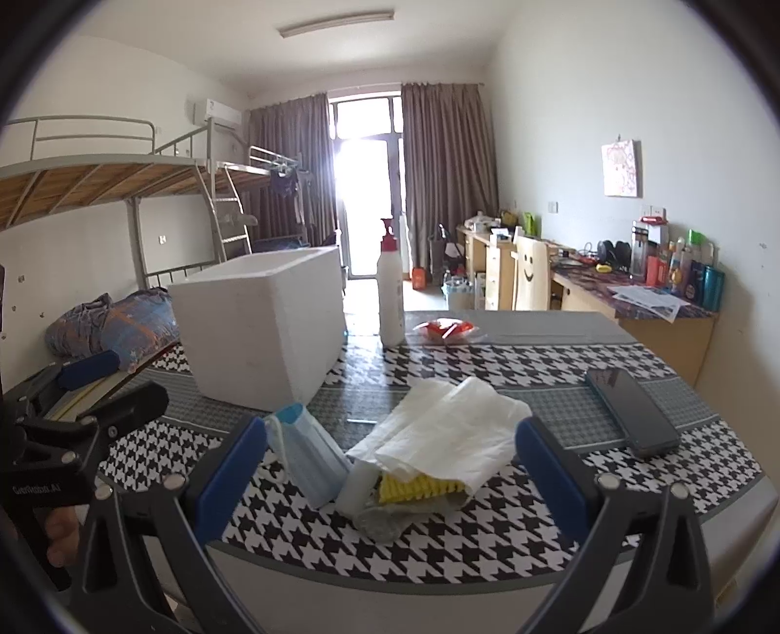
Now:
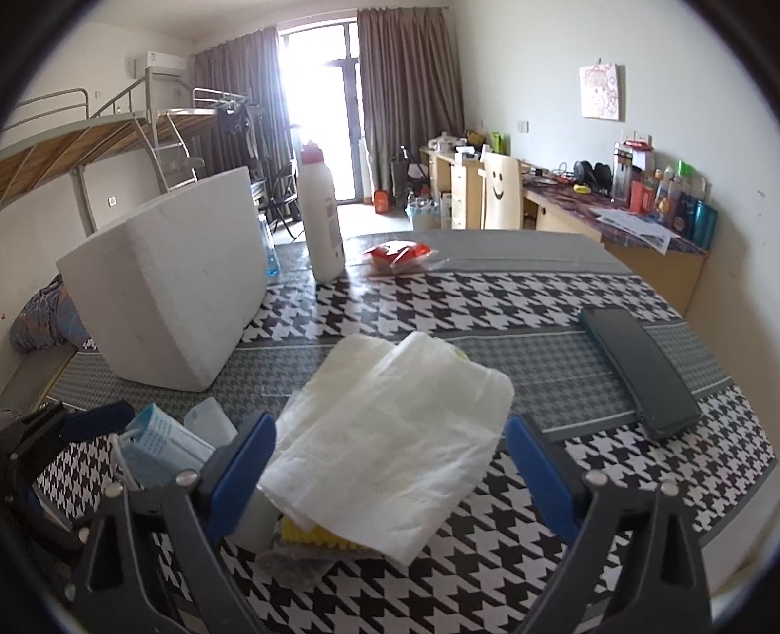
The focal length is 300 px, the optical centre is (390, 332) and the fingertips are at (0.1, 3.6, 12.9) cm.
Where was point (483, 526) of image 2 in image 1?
[512, 504]
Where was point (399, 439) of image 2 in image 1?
[465, 432]
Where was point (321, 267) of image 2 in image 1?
[388, 334]
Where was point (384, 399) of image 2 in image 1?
[456, 410]
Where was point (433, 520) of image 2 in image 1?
[487, 470]
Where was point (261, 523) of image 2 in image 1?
[359, 492]
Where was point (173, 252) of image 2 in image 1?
[293, 305]
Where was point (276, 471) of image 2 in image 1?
[389, 447]
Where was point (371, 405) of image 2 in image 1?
[448, 413]
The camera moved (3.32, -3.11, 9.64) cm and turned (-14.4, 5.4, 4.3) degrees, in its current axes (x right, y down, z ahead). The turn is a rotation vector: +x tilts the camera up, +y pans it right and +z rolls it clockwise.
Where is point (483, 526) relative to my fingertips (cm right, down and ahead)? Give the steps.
Match in image 1: (512, 504)
Lens distortion: significant, but it mostly cancels in the depth
With the camera's turn undone = (512, 504) rotated by (14.4, -5.4, -4.3) degrees = (479, 404)
Parallax in y = 404 − 526 = -122 px
Pixels from centre = 404 − 332 = 72 px
Depth = (focal length × move down − pixels from centre × move ahead) ÷ parallax = (300 × (-3.11) − 72 × 9.64) ÷ (-122) = (-933 − 694.08) ÷ (-122) = -1627.08 ÷ (-122) = 13.3 cm
Right of the camera ≈ 5.1 cm
Down from the camera ≈ 10.6 cm
From the fingertips = (right, down, depth) − fingertips = (5.1, 10.6, 13.3) − (0.1, 3.6, 12.9) = (5.0, 7.0, 0.4) cm
Between the fingers? no
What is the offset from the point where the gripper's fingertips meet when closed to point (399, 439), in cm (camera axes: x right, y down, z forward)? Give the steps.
Match in image 1: (465, 432)
Lens distortion: small
With the camera's turn undone = (465, 432) rotated by (14.4, -5.4, -4.3) degrees = (437, 348)
Parallax in y = 348 − 439 = -91 px
Pixels from centre = 348 − 332 = 16 px
Depth = (focal length × move down − pixels from centre × move ahead) ÷ parallax = (300 × (-3.11) − 16 × 9.64) ÷ (-91) = (-933 − 154.24) ÷ (-91) = -1087.24 ÷ (-91) = 11.9 cm
Right of the camera ≈ 0.4 cm
Down from the camera ≈ 4.5 cm
From the fingertips = (right, down, depth) − fingertips = (0.4, 4.5, 11.9) − (0.1, 3.6, 12.9) = (0.3, 0.9, -1.0) cm
Between the fingers? yes
